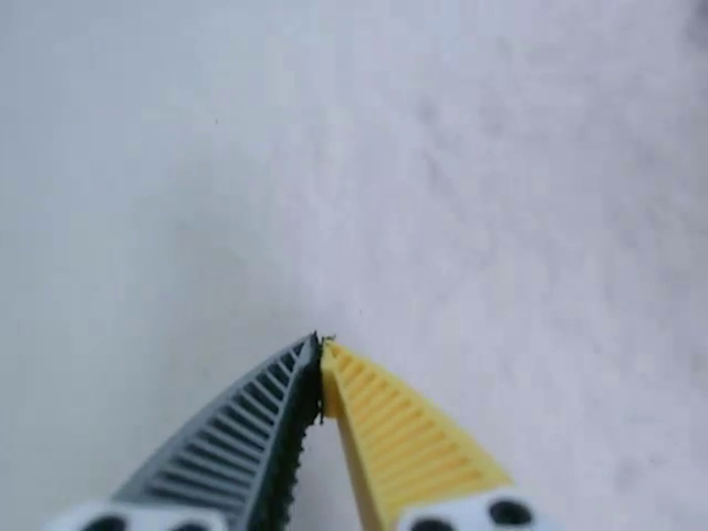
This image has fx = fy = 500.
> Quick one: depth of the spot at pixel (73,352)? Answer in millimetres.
The spot at pixel (73,352) sits about 205mm away.
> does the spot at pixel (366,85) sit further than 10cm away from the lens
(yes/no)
Yes
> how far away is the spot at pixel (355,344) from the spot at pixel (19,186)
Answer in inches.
Straight line: 7.5in.
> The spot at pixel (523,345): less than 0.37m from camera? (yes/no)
Yes
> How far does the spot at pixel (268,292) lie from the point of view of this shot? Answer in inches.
Roughly 7.2in.
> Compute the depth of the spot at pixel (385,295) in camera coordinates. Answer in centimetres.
It's 16.7cm away.
